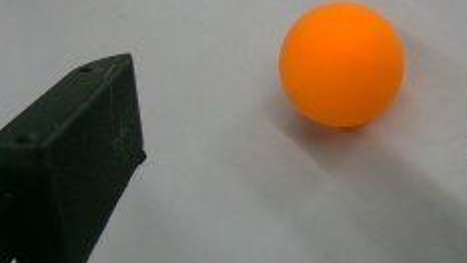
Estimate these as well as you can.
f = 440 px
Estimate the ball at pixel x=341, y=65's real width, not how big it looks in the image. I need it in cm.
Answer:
3.8
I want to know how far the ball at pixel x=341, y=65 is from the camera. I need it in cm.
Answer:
12.7
